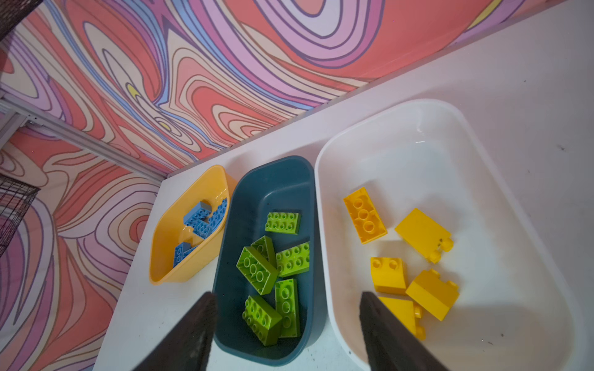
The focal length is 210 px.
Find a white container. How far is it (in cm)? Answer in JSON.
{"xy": [413, 153], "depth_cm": 27.6}
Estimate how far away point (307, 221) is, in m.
0.332
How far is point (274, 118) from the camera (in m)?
0.513
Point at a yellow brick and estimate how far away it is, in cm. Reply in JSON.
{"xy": [388, 268], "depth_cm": 21.6}
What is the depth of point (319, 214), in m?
0.251
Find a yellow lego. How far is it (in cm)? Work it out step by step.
Pixel: (419, 231)
Edges: (414, 248), (436, 223)
Apparent size = sqrt((436 - 414)**2 + (248 - 223)**2) = 33 px
Real size ~ 3.2 cm
Depth = focal length * real size / apparent size = 210 * 3.2 / 33 = 20.4 cm
